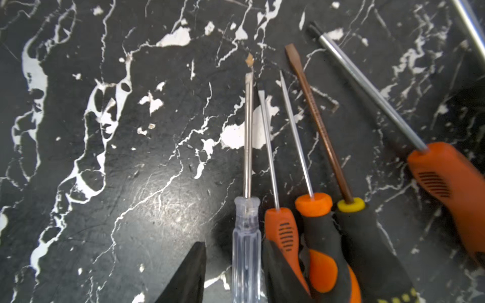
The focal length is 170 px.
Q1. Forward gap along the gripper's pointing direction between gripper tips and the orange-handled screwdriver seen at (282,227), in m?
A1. around 0.007 m

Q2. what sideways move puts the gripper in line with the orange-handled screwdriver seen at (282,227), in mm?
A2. 26 mm to the right

